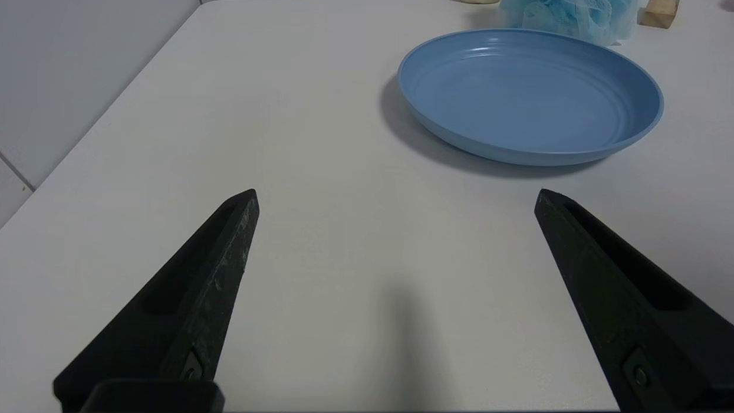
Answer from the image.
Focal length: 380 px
Prompt: What distance is point (96,304) from the camera at?
Response: ~21 cm.

Prompt: I need to know: is the blue plate at (532,95) over 16 cm from the camera? Don't guess: give 'NOT_FOUND' if it isn't shown.
Response: Yes.

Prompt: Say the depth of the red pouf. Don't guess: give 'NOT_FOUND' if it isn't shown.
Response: NOT_FOUND

